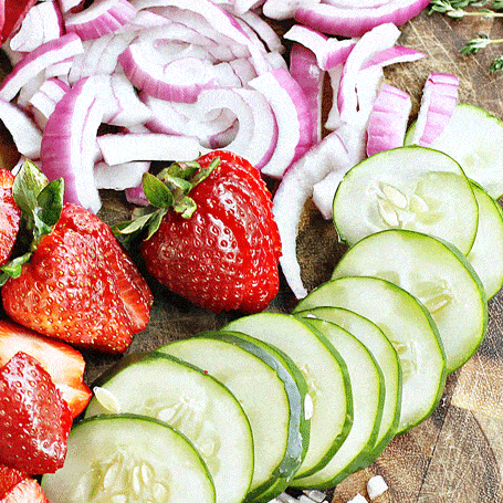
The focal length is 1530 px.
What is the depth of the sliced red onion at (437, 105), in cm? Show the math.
Opposite edges: (446, 73), (426, 146)
Real span ~ 2.4 cm
Span in the image = sqrt((446 - 426)**2 + (146 - 73)**2) = 76 px
Depth = focal length * real span / span in the image = 1530 * 2.4 / 76 = 48.3 cm
